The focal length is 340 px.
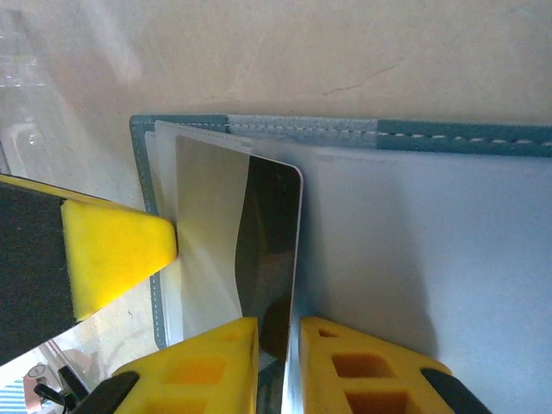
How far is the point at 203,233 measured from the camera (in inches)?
4.56

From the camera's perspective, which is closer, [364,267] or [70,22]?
[364,267]

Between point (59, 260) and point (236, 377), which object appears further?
point (59, 260)

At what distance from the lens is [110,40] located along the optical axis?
0.125 metres

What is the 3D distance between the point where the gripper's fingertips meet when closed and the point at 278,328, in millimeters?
2

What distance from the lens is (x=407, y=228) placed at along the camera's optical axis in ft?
0.222

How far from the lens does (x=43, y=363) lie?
49.6 cm

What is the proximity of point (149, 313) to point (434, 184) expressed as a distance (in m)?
0.162

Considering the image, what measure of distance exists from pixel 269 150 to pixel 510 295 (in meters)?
0.058

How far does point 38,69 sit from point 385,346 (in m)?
0.216

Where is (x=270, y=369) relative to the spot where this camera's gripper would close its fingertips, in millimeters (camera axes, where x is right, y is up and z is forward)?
(-2, -13, 9)

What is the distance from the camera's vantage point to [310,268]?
0.088 metres

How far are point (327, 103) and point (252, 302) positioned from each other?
0.203ft

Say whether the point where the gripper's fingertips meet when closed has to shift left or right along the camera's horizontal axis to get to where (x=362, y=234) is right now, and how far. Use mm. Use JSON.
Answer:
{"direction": "right", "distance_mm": 19}

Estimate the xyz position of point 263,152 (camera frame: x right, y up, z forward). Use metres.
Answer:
(-0.002, 0.014, 0.087)

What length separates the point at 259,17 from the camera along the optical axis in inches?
3.10

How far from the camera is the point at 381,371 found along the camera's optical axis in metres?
0.069

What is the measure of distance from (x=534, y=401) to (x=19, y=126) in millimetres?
306

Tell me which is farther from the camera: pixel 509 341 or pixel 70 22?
pixel 70 22

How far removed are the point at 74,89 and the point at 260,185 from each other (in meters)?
0.126

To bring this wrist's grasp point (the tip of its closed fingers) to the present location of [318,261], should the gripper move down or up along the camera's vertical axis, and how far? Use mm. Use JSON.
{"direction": "up", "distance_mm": 22}

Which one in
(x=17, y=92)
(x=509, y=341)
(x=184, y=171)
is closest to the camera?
(x=509, y=341)

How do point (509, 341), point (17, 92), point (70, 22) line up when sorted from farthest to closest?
point (17, 92), point (70, 22), point (509, 341)

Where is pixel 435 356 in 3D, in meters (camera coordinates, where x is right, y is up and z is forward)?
(0.035, -0.031, 0.071)

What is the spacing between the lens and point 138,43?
0.375 feet

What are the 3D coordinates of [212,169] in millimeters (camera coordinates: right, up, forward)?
(-18, 12, 102)

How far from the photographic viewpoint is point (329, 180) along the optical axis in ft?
0.251
